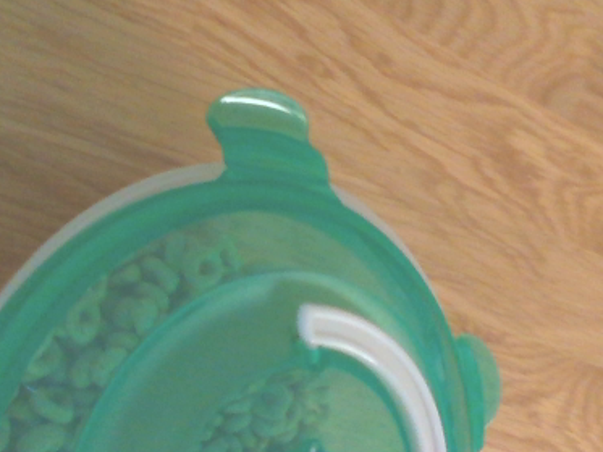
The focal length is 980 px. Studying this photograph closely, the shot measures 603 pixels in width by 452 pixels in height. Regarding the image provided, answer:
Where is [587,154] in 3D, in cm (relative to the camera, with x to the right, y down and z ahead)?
(13.3, -3.3, 46.3)

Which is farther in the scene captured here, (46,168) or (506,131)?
(506,131)

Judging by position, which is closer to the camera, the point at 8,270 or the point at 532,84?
the point at 8,270

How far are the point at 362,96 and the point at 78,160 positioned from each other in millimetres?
121

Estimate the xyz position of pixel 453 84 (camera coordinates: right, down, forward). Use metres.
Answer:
(0.063, -0.059, 0.413)

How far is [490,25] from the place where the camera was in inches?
16.58

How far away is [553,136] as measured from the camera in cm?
45.0

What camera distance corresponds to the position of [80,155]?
319 millimetres

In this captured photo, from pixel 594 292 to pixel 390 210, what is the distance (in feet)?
0.431

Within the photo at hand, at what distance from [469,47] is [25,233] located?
0.675 ft

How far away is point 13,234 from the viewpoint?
30.6 cm

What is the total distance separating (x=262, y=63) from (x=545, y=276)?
0.575 ft

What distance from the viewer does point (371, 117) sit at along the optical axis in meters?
0.388

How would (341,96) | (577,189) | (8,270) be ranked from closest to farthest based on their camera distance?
(8,270) < (341,96) < (577,189)

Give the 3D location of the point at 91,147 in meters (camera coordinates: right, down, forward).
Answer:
(-0.069, -0.026, 0.321)

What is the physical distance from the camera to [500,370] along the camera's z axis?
0.433 metres

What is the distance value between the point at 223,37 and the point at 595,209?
0.213 meters

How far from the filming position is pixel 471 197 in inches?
16.58

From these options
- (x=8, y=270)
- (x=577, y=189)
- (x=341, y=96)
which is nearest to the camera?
(x=8, y=270)

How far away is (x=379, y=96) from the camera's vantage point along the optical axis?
0.390 m

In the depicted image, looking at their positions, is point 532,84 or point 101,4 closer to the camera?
point 101,4

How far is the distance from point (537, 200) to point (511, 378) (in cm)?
8.1

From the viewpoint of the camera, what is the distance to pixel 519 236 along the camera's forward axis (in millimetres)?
439
